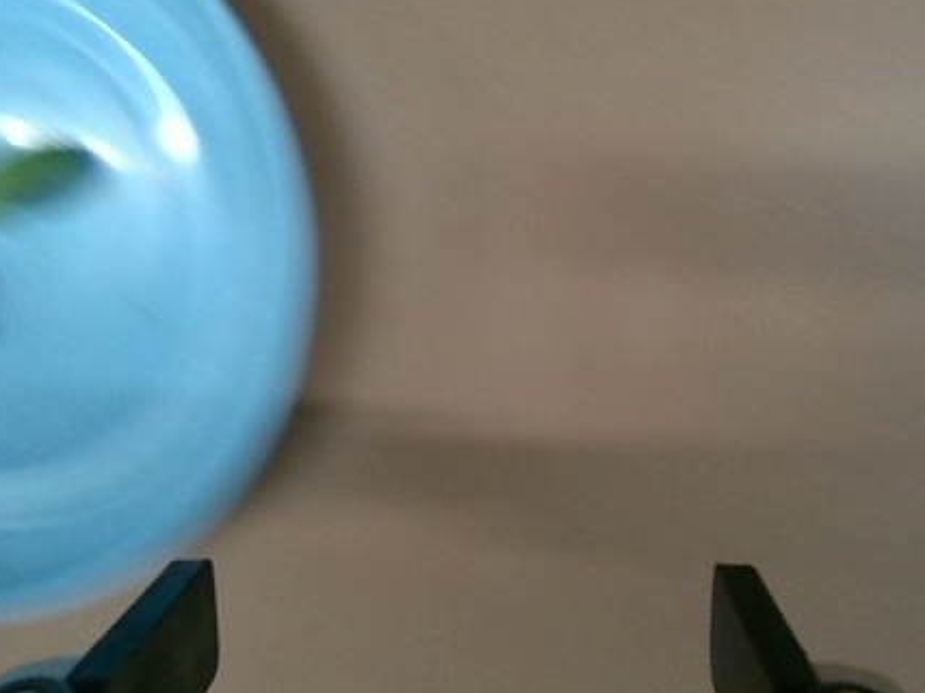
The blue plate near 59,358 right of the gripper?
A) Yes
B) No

B

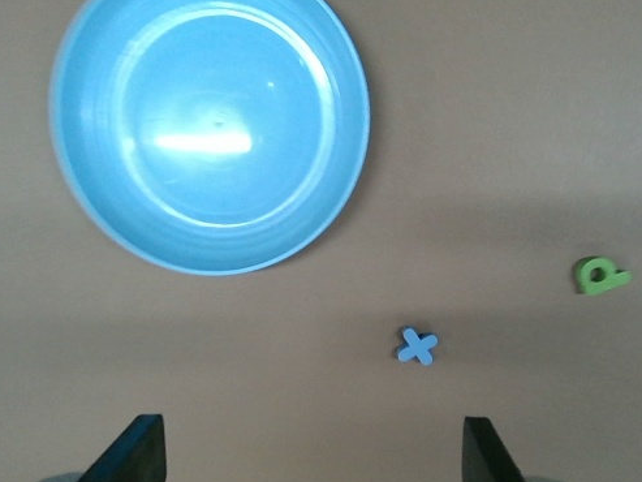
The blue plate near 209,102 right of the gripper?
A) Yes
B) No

B

